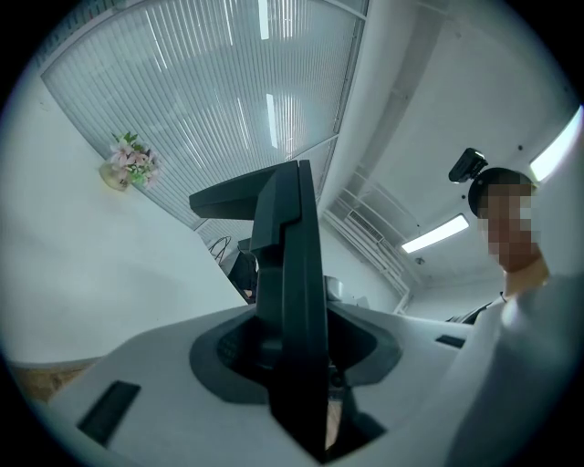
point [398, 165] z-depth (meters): 1.7
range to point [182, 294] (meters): 0.3
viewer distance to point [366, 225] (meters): 2.6
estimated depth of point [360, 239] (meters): 2.7
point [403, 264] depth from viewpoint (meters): 2.5
